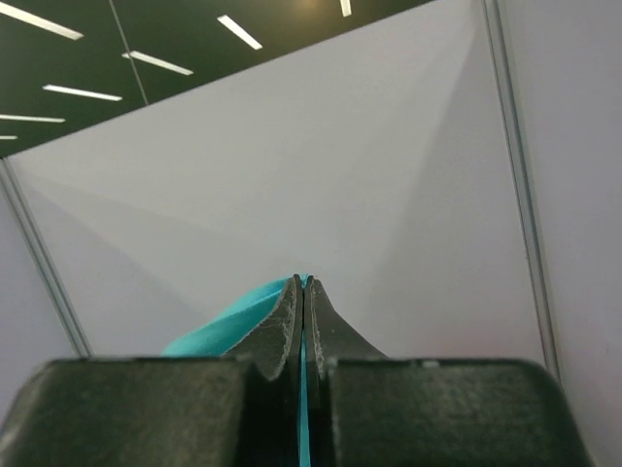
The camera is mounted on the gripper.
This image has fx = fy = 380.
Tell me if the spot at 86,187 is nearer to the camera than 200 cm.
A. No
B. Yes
B. Yes
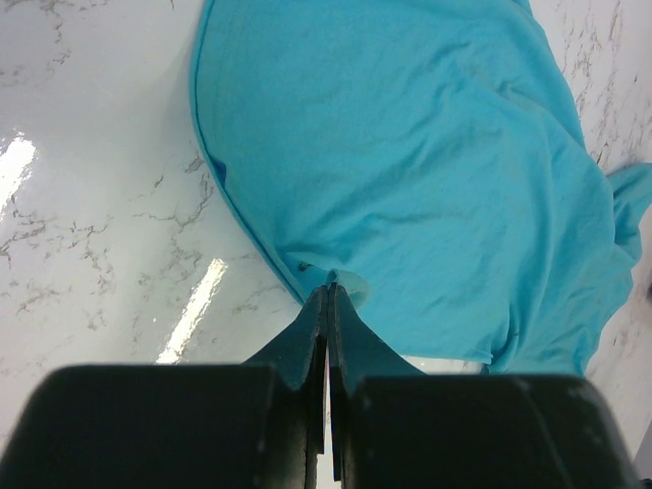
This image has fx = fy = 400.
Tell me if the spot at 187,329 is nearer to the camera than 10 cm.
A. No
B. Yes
A. No
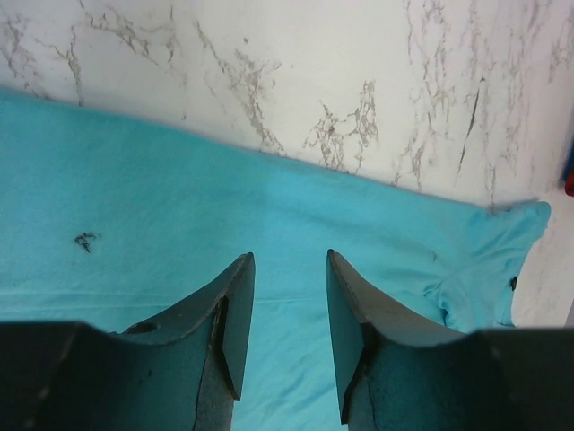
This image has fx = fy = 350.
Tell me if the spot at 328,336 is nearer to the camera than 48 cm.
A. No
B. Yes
B. Yes
